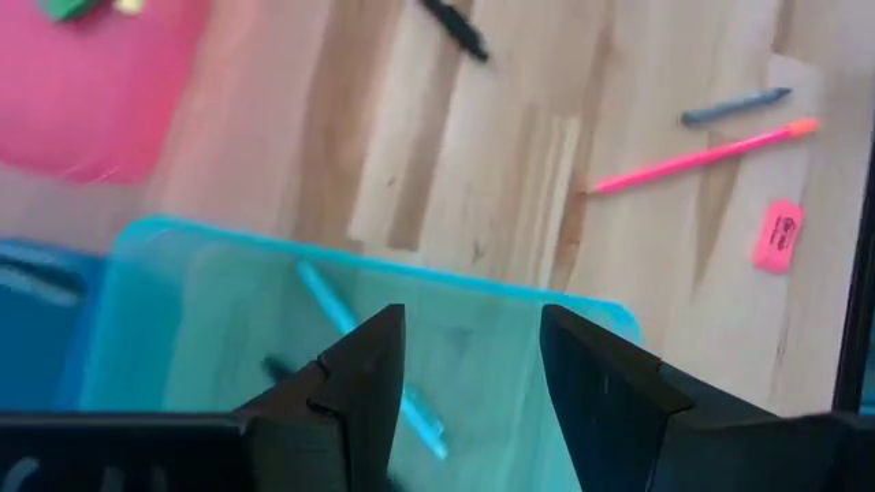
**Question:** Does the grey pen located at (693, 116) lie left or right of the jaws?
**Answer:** right

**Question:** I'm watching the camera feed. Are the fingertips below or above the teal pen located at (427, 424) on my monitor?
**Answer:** above

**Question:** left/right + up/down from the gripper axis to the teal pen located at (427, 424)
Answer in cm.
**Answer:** left 1.9 cm, down 13.8 cm

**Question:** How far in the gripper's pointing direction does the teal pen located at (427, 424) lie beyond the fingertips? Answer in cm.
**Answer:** 12.2 cm

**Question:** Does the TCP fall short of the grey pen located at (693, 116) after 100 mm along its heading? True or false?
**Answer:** true

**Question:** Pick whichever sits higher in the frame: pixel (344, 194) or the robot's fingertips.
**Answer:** pixel (344, 194)

